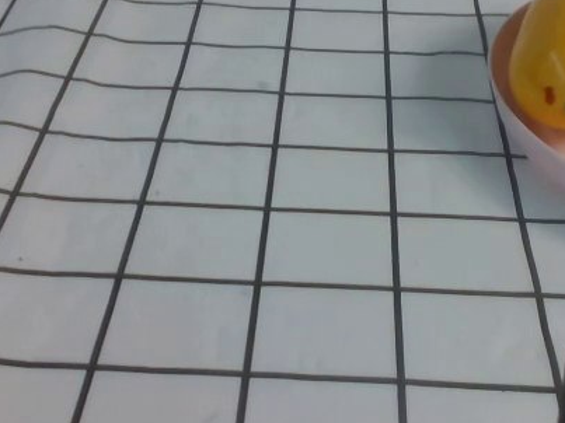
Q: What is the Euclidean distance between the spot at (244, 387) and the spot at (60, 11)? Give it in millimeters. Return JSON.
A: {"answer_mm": 243}
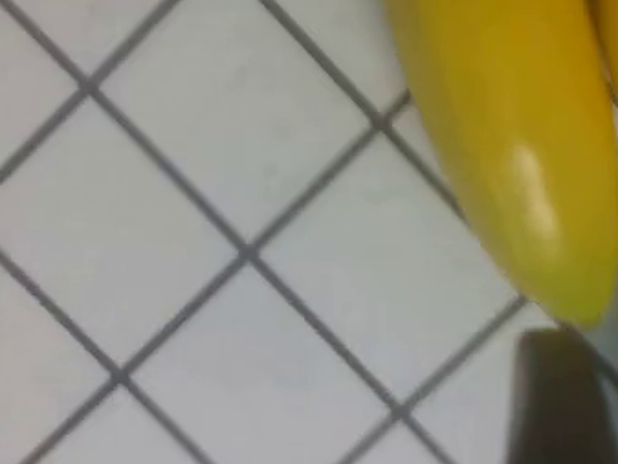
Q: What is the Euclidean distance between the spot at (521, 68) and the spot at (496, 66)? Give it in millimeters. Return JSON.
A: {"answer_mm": 5}
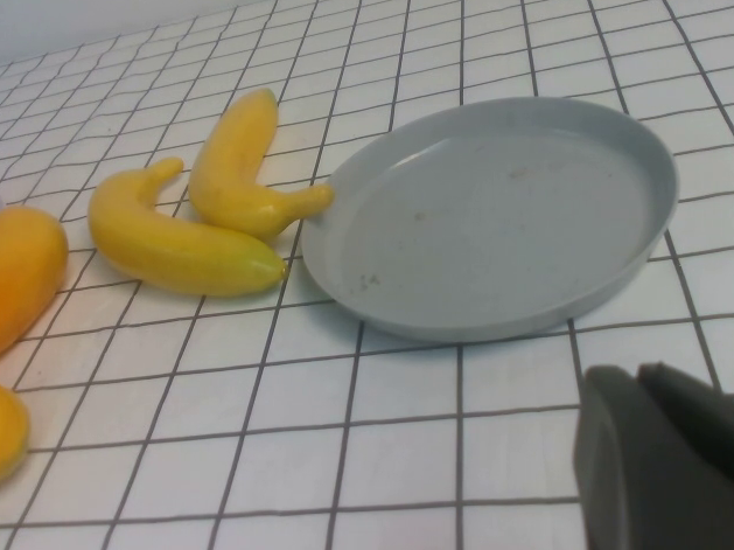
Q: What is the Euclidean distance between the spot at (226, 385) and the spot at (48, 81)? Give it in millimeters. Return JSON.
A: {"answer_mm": 543}
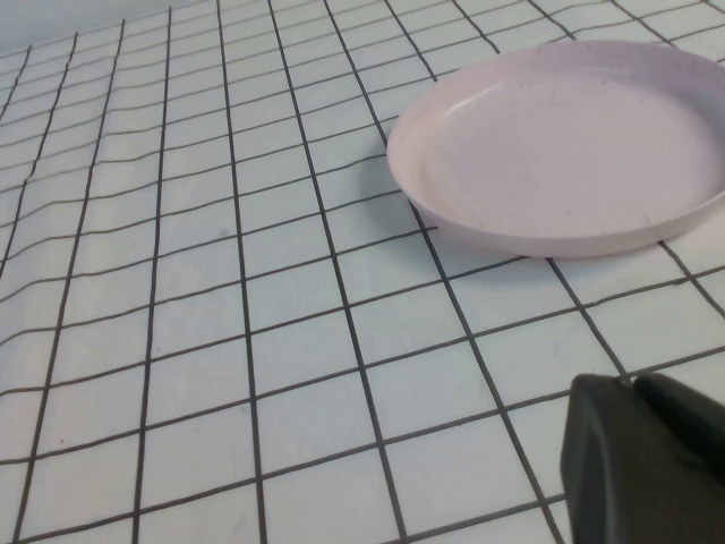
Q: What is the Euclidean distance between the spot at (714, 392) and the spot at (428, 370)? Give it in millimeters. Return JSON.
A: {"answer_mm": 102}
